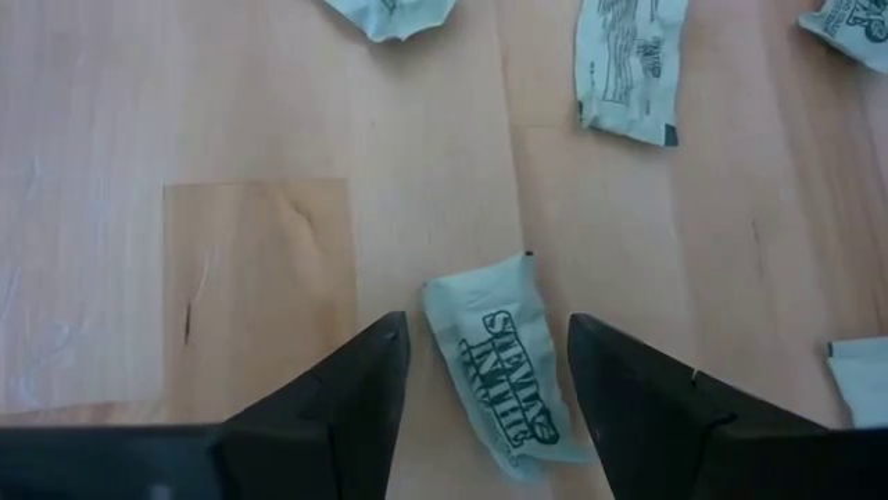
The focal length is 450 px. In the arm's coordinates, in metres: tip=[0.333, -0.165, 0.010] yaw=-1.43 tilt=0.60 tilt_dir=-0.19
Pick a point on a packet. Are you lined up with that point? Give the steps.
Packet: at (500, 382)
Spot straight below the gripper: (489, 332)
Error right in the image ≈ 0.000 m
Error up in the image ≈ -0.011 m
Image right, in the arm's axes = (cos(yaw), sin(yaw)) = (cos(-1.43), sin(-1.43)) = (0.140, -0.990)
Image up, in the arm's axes = (-sin(yaw), cos(yaw)) = (0.990, 0.140)
Move = error right × image right + error up × image up = 0.000 × (0.140, -0.990) + (-0.011) × (0.990, 0.140) = (-0.011, -0.002) m
Target = tip + move = (0.333, -0.165) + (-0.011, -0.002) = (0.322, -0.167) m
Distance to move = √((-0.011)² + (-0.002)²) = 0.011 m
Lined up (within 0.02 m)? 0.011 < 0.02, so yes
